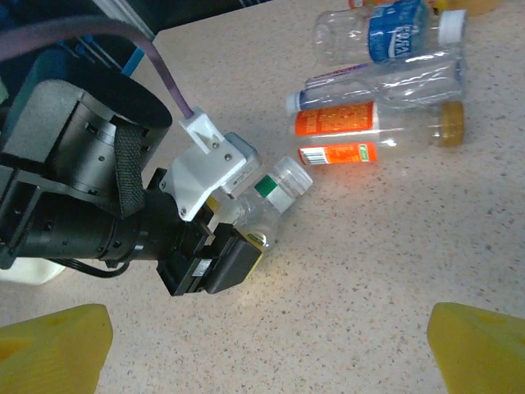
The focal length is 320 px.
**Question:** Which side of the photo, top or bottom, should a crop start from so that the blue label at (385, 33) disappears before the orange label at (349, 119)?
**Answer:** top

**Question:** Which way should a wrist camera swing, left or right, to re-center its view from the green label at (266, 186) to the orange label at (349, 119)?
**Answer:** right

**Question:** The orange label at (349, 119) should sit in the middle of the final image. Trimming is not allowed, only adding canvas: which side, right or left?
**Answer:** right

